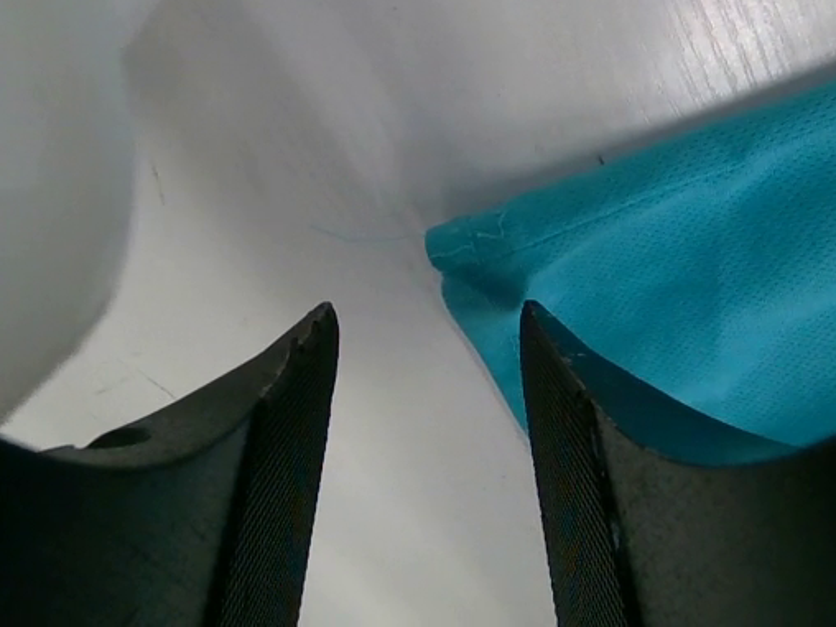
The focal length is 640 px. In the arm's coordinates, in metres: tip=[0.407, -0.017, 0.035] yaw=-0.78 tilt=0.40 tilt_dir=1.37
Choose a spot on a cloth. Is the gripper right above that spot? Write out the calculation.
Cloth: at (759, 264)
Where the gripper would land: (440, 265)
Offset right in the picture ≈ 0.076 m
Offset up in the picture ≈ 0.012 m
Picture right, in the arm's axes = (cos(yaw), sin(yaw)) = (cos(-0.78), sin(-0.78)) = (0.711, -0.703)
Picture up, in the arm's axes = (-sin(yaw), cos(yaw)) = (0.703, 0.711)
Move = offset right × picture right + offset up × picture up = 0.076 × (0.711, -0.703) + 0.012 × (0.703, 0.711) = (0.062, -0.045) m
Goal = tip + move = (0.407, -0.017) + (0.062, -0.045) = (0.469, -0.062) m
Distance to move = √(0.062² + (-0.045)²) = 0.077 m
Lined up (within 0.02 m)? 0.077 ≥ 0.02, so no
